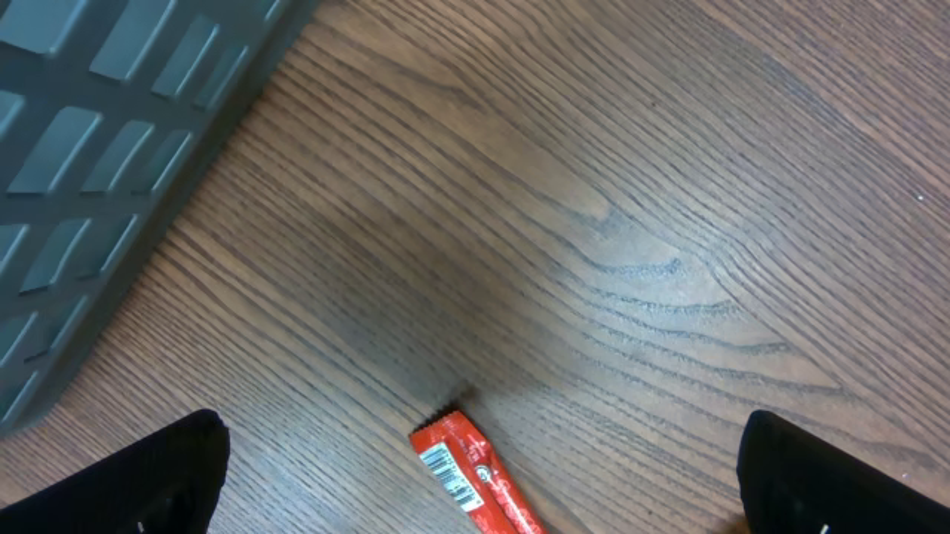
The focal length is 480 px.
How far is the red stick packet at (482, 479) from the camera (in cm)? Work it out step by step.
Physical size: about 2.7 cm
Opposite edges: (456, 501), (502, 464)
Apparent size = sqrt((502 - 456)^2 + (501 - 464)^2) = 59 px
Distance = focal length * physical size / apparent size = 480 * 2.7 / 59 = 22.0 cm
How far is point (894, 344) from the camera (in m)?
0.218
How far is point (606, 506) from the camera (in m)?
0.229
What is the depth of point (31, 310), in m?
0.161
